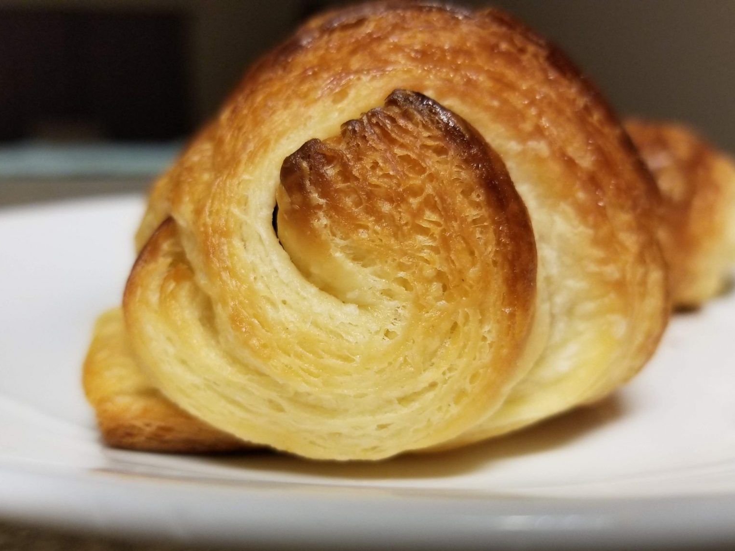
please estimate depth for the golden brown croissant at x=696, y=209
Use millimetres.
336
